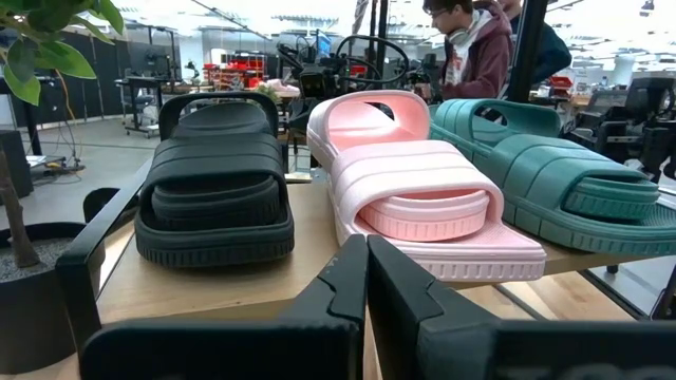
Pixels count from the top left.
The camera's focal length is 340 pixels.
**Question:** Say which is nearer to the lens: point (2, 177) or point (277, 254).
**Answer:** Point (277, 254)

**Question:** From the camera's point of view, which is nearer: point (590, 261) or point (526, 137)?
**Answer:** Point (590, 261)

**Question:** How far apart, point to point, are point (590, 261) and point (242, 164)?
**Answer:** Approx. 24.5 centimeters

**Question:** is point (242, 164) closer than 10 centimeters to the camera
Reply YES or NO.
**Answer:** NO

